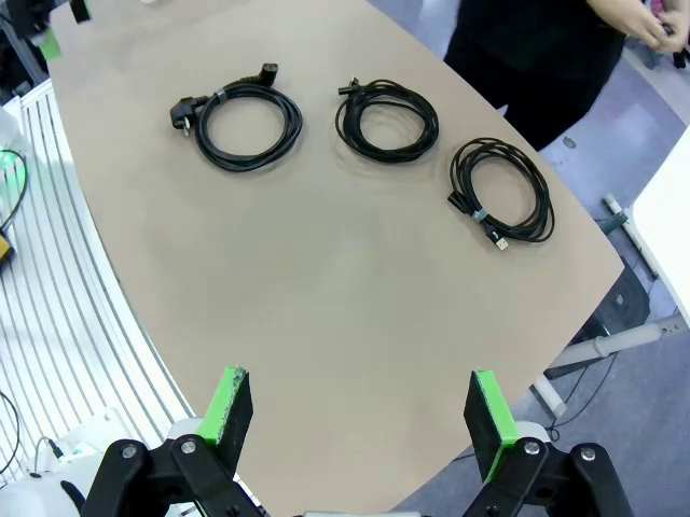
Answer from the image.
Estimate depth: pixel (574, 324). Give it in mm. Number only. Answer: 461
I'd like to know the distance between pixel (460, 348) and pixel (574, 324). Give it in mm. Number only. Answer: 178
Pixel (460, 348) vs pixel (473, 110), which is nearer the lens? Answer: pixel (460, 348)
